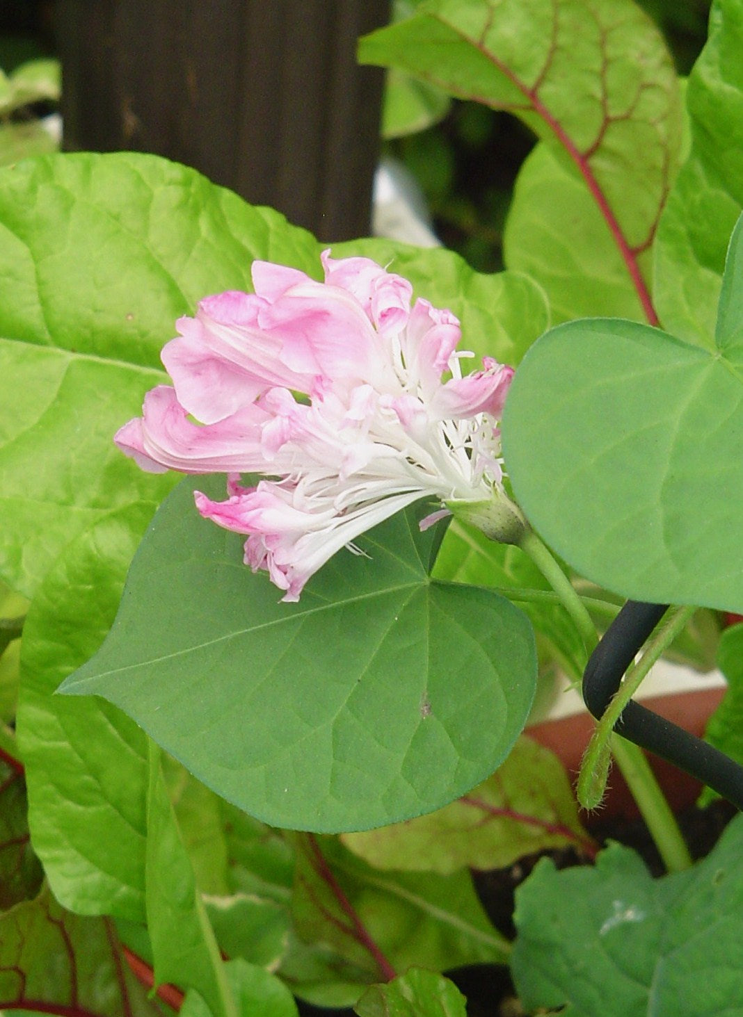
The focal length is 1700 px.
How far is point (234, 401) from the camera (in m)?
0.313
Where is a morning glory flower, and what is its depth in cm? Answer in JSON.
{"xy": [323, 413], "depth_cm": 30.3}
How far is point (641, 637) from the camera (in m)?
0.295
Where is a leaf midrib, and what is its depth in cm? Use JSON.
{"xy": [254, 630], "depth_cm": 32.2}
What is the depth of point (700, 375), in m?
0.288
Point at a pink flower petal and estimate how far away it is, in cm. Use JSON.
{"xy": [191, 438], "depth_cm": 31.0}
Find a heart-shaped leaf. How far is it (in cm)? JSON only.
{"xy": [314, 672], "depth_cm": 32.0}
